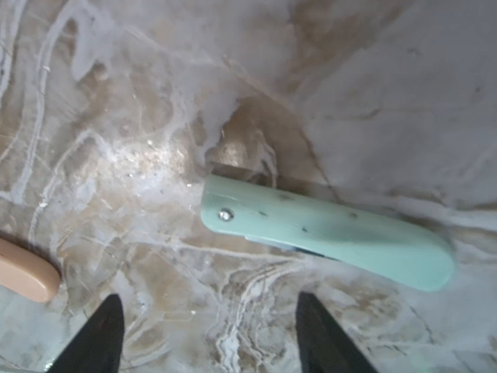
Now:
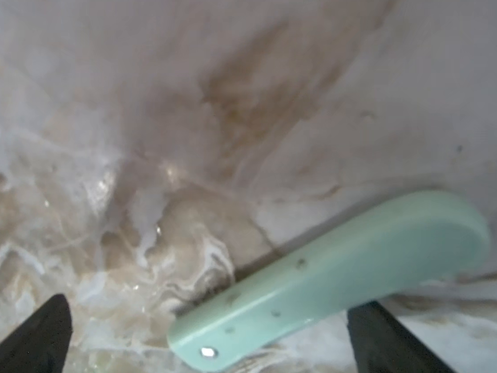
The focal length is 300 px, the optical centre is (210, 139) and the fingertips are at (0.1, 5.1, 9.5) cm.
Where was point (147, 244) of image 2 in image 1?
[209, 144]
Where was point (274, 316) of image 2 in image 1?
[302, 230]
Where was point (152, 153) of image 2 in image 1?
[236, 62]
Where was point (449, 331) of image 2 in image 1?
[444, 254]
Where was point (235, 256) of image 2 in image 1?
[280, 164]
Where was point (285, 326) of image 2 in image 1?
[308, 240]
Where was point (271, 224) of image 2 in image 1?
[317, 137]
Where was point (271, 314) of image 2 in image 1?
[301, 228]
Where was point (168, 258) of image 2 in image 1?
[224, 159]
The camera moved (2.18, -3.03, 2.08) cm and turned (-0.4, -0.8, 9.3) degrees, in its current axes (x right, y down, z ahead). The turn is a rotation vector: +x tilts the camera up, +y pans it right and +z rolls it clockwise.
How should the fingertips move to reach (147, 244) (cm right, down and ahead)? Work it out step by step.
In image 1: (209, 144)
Lens distortion: small
Corrected for the turn = (209, 144) rotated by (0.4, 0.8, -9.3) degrees = (214, 142)
Disparity in y = 142 - 244 = -102 px
Pixels from centre = 142 - 139 = 3 px
Depth = (focal length * move down - pixels from centre * move ahead) / disparity = (300 * (-3.03) - 3 * 2.08) / (-102) = (-909 - 6.24) / (-102) = -915.24 / (-102) = 9.0 cm
Right of the camera: about -1.9 cm
Down from the camera: about 2.9 cm
From the fingertips = (right, down, depth) - fingertips = (-1.9, 2.9, 9.0) - (0.1, 5.1, 9.5) = (-2.0, -2.2, -0.5) cm
Would closing now pinch that exact spot? no
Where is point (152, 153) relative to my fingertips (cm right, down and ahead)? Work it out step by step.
In image 1: (236, 62)
Lens distortion: small
Corrected for the turn = (236, 62) rotated by (0.4, 0.8, -9.3) degrees = (227, 56)
Disparity in y = 56 - 153 = -97 px
Pixels from centre = 56 - 139 = -83 px
Depth = (focal length * move down - pixels from centre * move ahead) / disparity = (300 * (-3.03) - (-83) * 2.08) / (-97) = (-909 - (-172.64)) / (-97) = -736.36 / (-97) = 7.6 cm
Right of the camera = (x - centre x) * depth / focal length = (152 - 210) * 7.6 / 300 = -1.5 cm
Down from the camera = (y - centre y) * depth / focal length = (153 - 139) * 7.6 / 300 = 0.4 cm
From the fingertips = (right, down, depth) - fingertips = (-1.5, 0.4, 7.6) - (0.1, 5.1, 9.5) = (-1.6, -4.7, -1.9) cm
Would closing now pinch that exact spot? no
